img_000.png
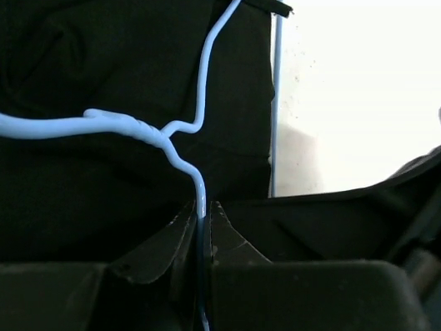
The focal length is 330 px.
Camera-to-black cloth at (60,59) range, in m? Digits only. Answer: 0.159
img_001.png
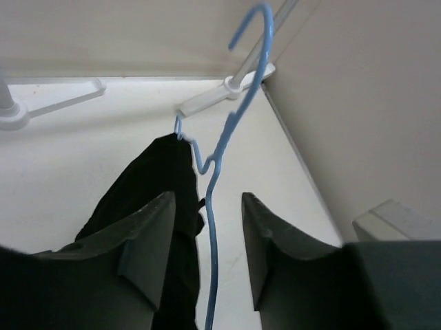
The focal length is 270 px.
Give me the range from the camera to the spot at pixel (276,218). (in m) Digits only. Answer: 0.103
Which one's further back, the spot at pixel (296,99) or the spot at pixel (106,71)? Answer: spot at pixel (296,99)
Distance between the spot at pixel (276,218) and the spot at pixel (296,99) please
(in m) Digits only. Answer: 0.746
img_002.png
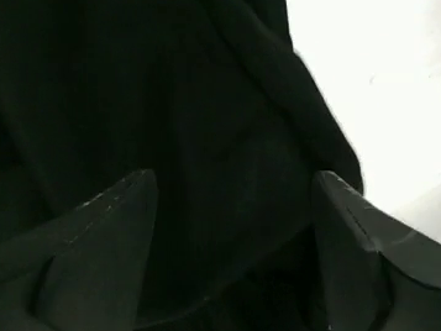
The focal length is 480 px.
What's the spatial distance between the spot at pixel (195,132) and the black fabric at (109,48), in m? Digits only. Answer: 0.045
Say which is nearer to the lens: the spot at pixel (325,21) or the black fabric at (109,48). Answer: black fabric at (109,48)
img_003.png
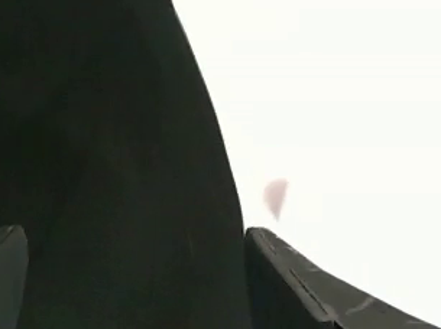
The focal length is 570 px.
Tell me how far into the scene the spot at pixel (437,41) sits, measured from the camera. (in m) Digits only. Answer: 0.273
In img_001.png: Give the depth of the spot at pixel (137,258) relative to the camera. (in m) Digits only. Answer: 0.084
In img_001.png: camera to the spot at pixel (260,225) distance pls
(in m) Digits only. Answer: 0.097
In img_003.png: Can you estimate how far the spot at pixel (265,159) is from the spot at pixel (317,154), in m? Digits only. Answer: 0.024
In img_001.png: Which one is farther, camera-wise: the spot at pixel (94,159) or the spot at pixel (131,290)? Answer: spot at pixel (94,159)
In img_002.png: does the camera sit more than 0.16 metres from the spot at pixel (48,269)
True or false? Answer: false
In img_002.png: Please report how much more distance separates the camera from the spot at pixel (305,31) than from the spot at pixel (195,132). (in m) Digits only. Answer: 0.056
